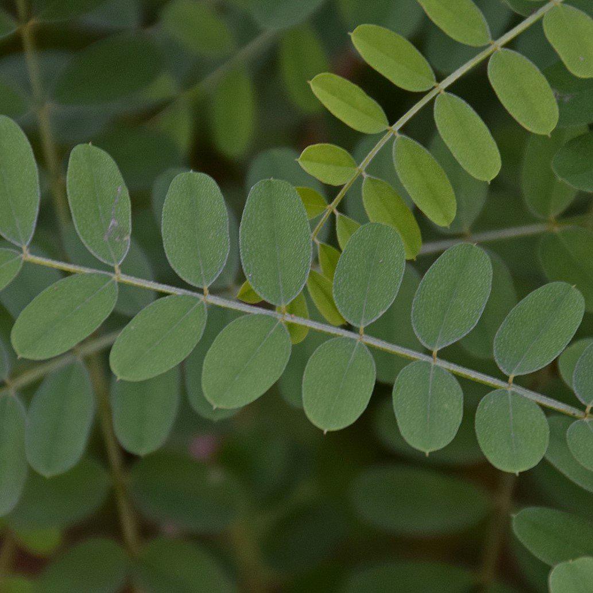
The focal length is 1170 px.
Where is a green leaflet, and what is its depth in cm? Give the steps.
Pixel: (418, 501)
Edge pixels: (351, 492), (487, 509)
Apparent size = √((487 - 351)² + (509 - 492)²) = 137 px
Physical size ≈ 2.1 cm
Distance = focal length · physical size / apparent size = 1170 · 2.1 / 137 = 17.9 cm
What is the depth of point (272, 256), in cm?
12.5
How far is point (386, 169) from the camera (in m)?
0.148
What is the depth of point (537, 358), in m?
0.124
